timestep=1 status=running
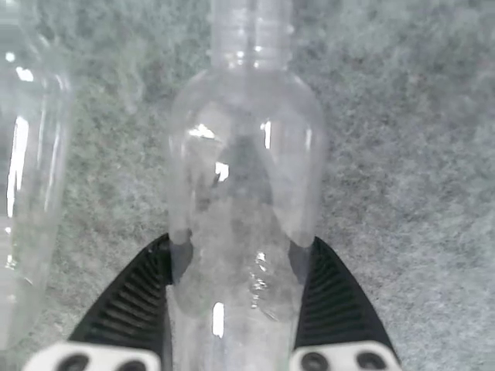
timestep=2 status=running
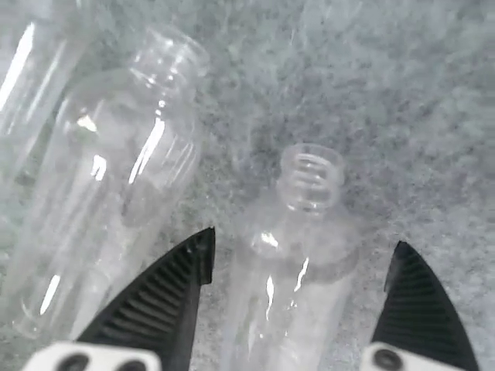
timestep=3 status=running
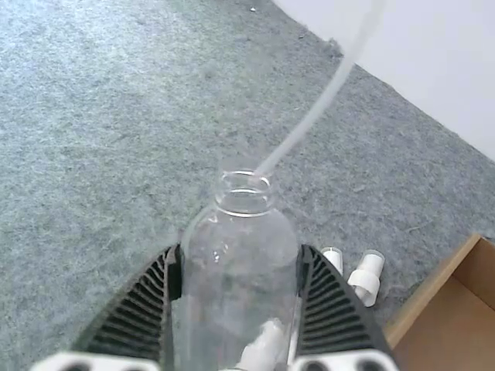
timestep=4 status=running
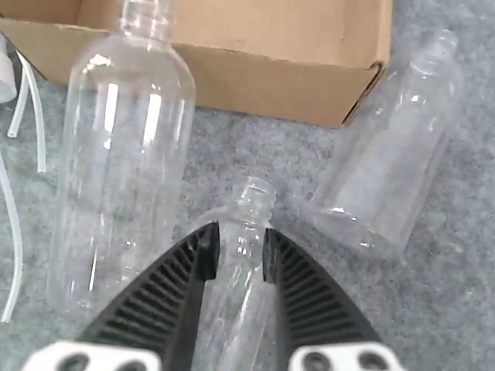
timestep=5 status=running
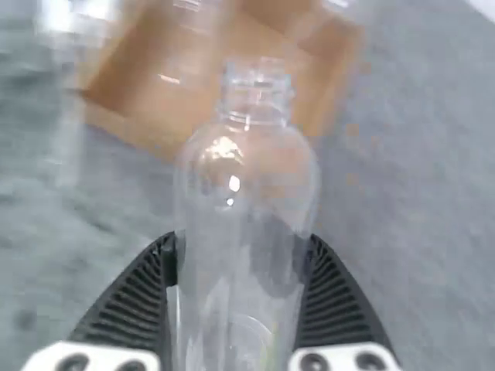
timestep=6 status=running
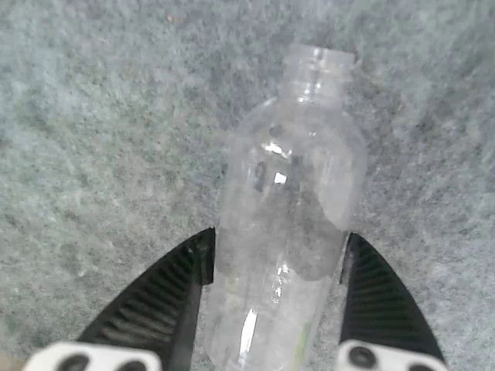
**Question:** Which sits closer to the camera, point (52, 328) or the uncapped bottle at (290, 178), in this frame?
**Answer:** uncapped bottle at (290, 178)

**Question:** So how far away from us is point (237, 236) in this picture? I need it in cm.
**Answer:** 12.6

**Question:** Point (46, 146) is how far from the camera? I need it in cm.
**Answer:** 13.2

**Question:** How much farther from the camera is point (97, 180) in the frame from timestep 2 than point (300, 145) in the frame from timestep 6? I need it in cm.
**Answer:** 2.6

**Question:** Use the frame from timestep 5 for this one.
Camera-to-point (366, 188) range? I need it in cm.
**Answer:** 29.8

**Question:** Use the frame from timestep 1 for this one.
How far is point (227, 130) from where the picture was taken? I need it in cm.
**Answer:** 10.2

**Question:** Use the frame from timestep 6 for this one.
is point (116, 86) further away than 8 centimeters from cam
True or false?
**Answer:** True.

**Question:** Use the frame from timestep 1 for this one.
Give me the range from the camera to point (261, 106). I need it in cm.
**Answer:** 10.0

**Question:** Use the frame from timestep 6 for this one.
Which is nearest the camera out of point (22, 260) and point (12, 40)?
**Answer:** point (12, 40)

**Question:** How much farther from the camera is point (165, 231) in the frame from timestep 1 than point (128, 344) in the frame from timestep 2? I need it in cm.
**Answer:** 4.4

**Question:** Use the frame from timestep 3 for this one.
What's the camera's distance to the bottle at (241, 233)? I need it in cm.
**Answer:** 12.3

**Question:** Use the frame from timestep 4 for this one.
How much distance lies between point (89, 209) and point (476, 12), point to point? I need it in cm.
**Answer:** 23.4

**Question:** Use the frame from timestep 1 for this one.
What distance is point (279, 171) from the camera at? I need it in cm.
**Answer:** 10.8

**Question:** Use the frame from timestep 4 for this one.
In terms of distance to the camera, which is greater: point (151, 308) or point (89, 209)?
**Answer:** point (89, 209)

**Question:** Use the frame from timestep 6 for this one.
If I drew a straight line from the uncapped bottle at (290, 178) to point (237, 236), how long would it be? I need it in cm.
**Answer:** 2.9

